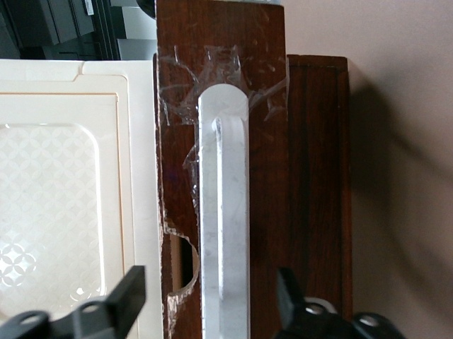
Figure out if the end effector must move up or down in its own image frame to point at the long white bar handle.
up
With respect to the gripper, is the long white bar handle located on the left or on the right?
right
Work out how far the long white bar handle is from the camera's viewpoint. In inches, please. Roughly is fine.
5
